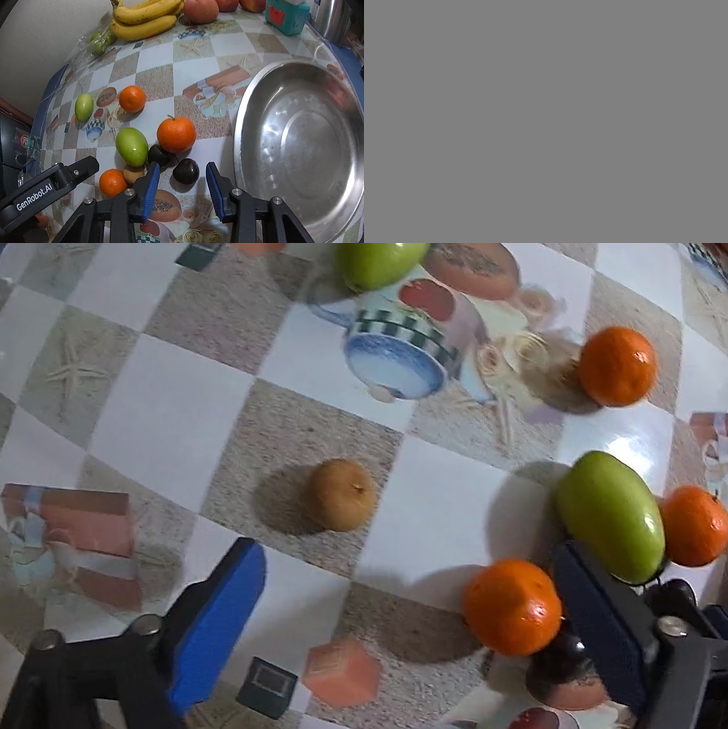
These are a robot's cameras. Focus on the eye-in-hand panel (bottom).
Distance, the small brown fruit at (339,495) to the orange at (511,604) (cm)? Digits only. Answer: 6.8
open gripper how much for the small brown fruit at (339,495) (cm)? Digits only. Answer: 2.6
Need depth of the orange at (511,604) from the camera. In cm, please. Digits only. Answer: 12.1
